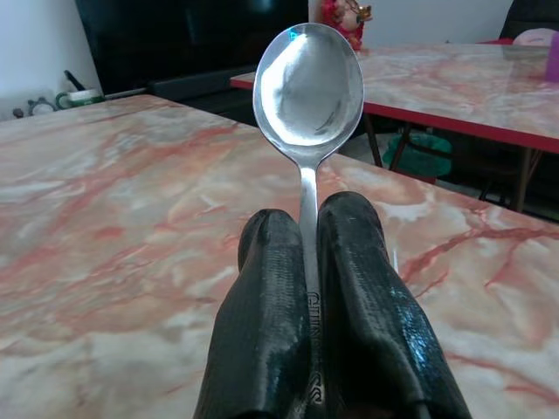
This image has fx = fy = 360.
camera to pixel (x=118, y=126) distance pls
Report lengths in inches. 23.2 inches
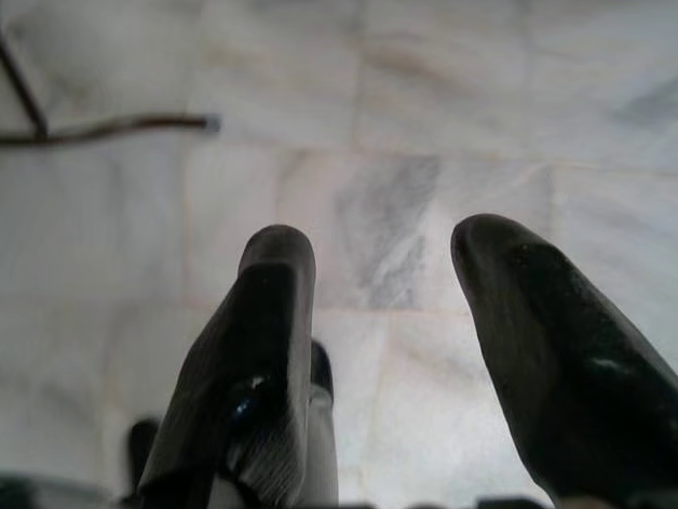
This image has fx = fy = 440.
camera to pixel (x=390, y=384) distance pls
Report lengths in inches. 25.3 inches
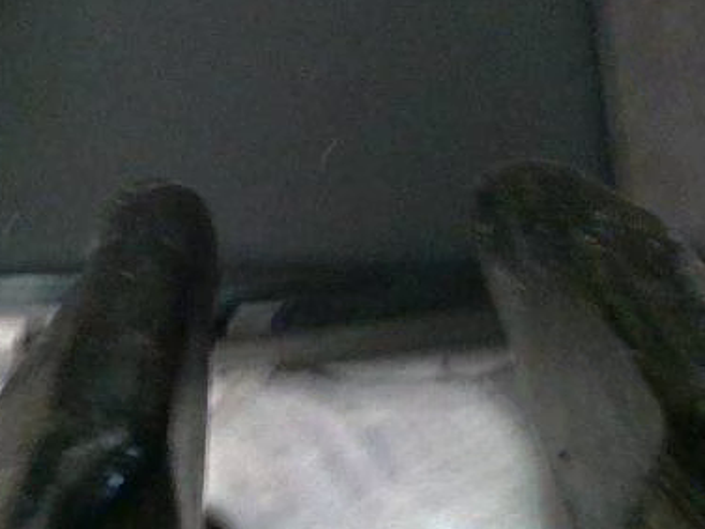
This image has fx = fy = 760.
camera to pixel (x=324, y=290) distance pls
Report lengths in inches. 11.2 inches
